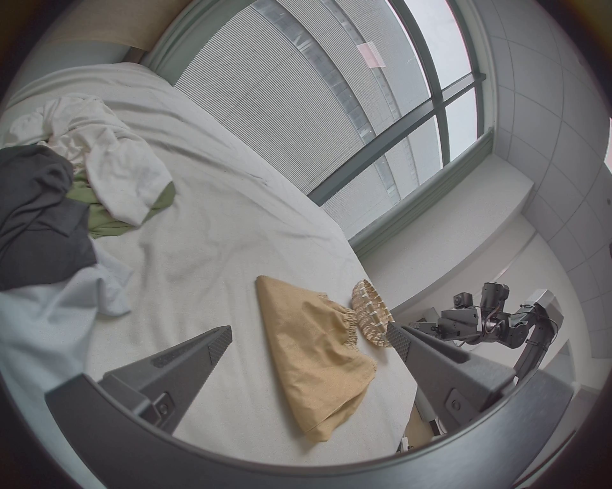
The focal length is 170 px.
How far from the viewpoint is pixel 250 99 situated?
783 millimetres

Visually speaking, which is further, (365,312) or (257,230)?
(365,312)

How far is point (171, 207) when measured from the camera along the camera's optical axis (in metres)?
0.223

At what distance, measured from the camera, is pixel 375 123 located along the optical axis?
1111 mm

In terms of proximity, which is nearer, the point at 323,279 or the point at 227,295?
the point at 227,295

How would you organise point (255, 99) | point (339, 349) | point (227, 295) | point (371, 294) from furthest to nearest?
point (255, 99) > point (371, 294) > point (339, 349) > point (227, 295)

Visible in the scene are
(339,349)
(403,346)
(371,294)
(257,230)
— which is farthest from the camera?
(371,294)

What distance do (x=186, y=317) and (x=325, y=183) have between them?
1.428 metres

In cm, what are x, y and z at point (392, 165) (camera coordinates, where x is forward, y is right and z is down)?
(135.6, 81.8, -74.6)

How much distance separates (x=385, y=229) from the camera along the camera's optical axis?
181.2cm

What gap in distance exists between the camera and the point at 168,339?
127 mm

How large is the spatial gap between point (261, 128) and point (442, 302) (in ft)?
9.212

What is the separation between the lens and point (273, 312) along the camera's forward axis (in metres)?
0.241

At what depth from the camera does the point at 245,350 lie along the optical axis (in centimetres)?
19.0

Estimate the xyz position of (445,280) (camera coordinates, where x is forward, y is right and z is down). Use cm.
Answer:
(168.1, 178.1, 45.7)

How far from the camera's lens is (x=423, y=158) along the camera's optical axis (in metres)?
1.372

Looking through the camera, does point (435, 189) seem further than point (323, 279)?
Yes

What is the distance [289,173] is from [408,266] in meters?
1.648

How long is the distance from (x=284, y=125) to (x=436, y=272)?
6.769ft

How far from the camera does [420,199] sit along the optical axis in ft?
5.238

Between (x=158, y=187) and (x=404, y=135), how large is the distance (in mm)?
1646

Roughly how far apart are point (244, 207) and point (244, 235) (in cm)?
10.6

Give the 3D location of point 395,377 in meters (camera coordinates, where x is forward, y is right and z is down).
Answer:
(0.447, 0.325, 0.479)
